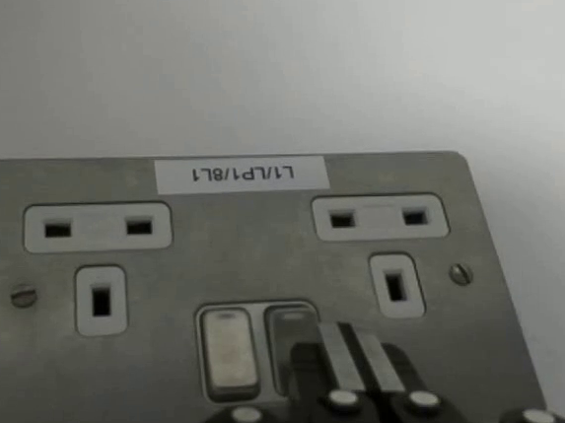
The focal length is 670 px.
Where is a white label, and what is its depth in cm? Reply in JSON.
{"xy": [246, 175], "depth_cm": 20.0}
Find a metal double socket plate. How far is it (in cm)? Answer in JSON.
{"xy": [79, 396], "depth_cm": 16.6}
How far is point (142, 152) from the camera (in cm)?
20.0
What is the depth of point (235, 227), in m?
0.192
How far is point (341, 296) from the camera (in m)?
0.186
